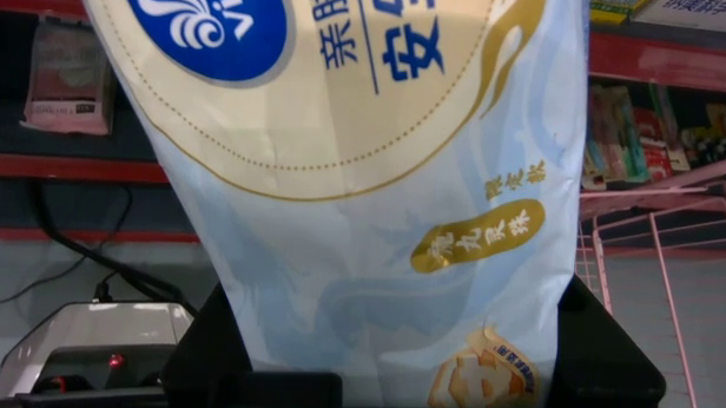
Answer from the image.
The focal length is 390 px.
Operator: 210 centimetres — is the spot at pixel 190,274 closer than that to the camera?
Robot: Yes.
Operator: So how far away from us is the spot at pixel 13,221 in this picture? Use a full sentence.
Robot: From the viewpoint of this photo, the spot at pixel 13,221 is 96.0 centimetres away.
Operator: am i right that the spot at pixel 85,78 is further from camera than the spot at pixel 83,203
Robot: No.
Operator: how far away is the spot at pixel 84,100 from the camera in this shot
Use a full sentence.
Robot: From the lens, the spot at pixel 84,100 is about 63.3 centimetres away.
